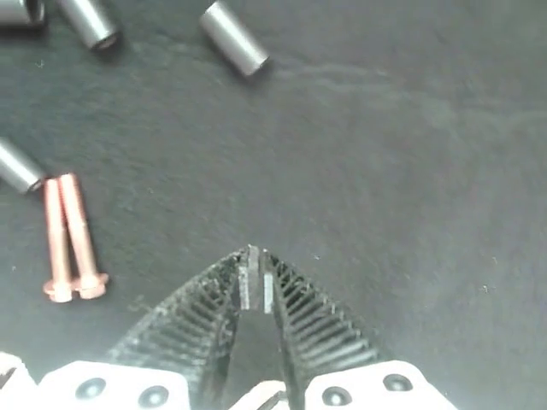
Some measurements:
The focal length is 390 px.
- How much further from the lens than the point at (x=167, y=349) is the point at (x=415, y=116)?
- approximately 123 mm
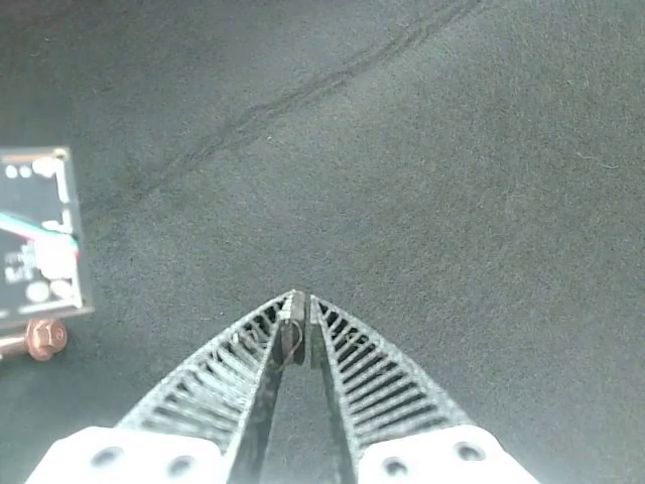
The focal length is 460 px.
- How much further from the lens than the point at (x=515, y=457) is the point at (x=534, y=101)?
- approximately 89 mm
